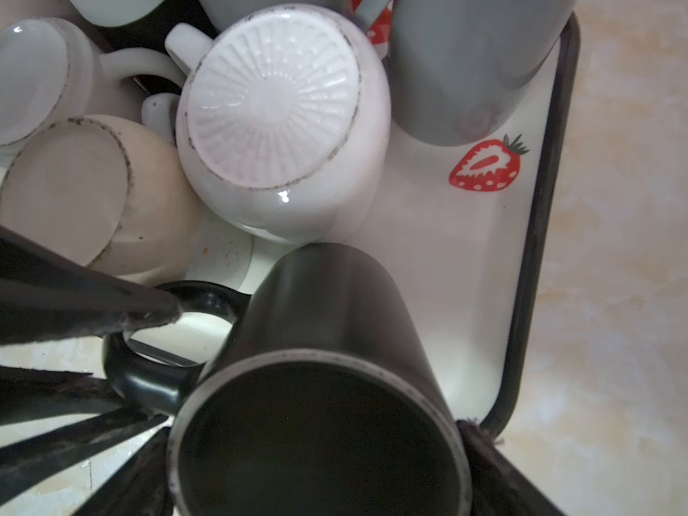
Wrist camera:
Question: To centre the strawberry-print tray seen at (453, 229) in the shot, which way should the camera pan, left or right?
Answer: right

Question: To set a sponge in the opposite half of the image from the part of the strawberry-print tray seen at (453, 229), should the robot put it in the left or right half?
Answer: left

